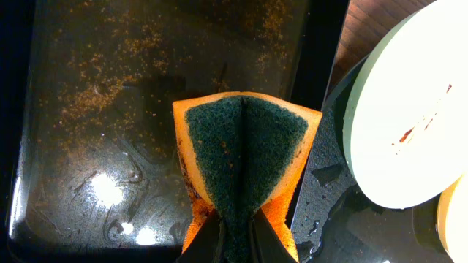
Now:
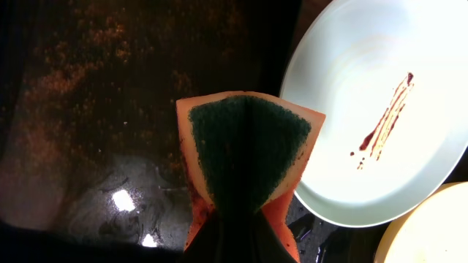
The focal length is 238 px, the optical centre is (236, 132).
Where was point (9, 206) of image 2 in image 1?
[57, 225]
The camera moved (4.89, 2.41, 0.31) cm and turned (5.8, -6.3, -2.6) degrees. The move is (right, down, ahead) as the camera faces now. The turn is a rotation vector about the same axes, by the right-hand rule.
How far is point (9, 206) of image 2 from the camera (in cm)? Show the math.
Same point in image 1: (57, 225)
Lens distortion: small
With the camera's turn undone = (57, 225) rotated by (-5.8, 6.3, 2.6) degrees = (84, 238)
Parallax in x = 84 - 9 = 75 px
Pixels from centre = 84 - 236 = -152 px
Depth = (focal length * move right - pixels from centre * move ahead) / parallax = (238 * 4.89 - (-152) * 0.31) / 75 = (1163.82 - (-47.12)) / 75 = 1210.94 / 75 = 16.1 cm
